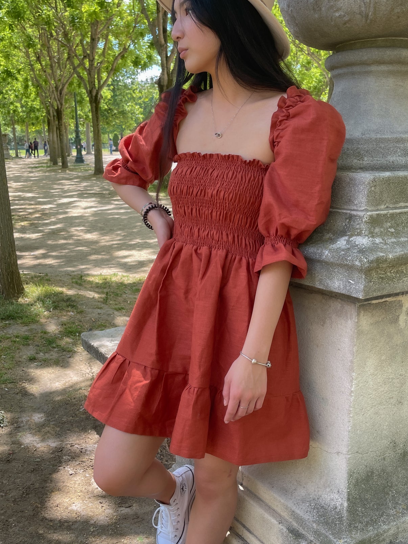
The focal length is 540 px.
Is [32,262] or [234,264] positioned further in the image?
[32,262]

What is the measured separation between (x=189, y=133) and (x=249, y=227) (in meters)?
0.44

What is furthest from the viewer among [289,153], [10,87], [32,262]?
[10,87]

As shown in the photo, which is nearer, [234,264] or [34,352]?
[234,264]

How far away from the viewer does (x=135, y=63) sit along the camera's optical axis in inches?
776

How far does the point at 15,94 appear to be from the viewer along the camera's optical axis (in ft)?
107

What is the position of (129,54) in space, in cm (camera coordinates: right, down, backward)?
(-281, -821, -2010)

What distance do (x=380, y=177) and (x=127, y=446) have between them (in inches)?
43.6

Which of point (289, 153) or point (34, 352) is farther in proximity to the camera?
point (34, 352)

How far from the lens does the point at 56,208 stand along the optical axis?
12327mm

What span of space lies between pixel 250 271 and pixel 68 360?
8.87ft

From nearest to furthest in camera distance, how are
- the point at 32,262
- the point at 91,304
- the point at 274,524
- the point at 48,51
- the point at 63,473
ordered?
1. the point at 274,524
2. the point at 63,473
3. the point at 91,304
4. the point at 32,262
5. the point at 48,51

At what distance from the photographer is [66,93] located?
27746 mm

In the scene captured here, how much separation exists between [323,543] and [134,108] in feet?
150

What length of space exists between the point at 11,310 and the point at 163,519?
3049 millimetres

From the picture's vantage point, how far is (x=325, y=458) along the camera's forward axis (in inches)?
63.8

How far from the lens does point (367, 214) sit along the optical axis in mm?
1452

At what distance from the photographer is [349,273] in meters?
1.38

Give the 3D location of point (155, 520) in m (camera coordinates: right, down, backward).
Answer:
(-0.21, 1.09, -2.41)

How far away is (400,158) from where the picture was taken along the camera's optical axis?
5.19 feet

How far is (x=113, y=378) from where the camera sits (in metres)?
1.74

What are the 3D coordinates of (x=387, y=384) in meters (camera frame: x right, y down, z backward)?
(0.54, 0.33, -1.58)
